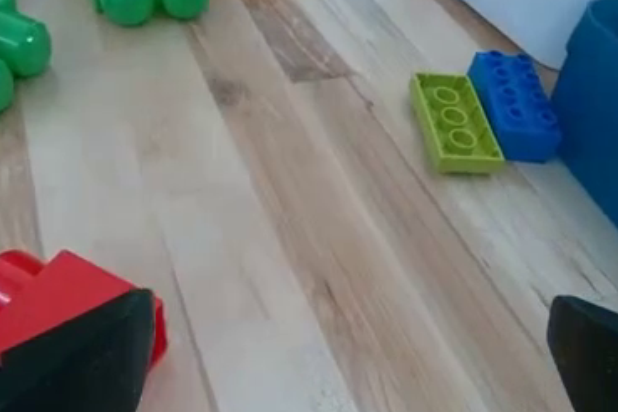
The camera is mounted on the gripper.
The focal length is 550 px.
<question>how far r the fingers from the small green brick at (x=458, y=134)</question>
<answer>18.2 cm</answer>
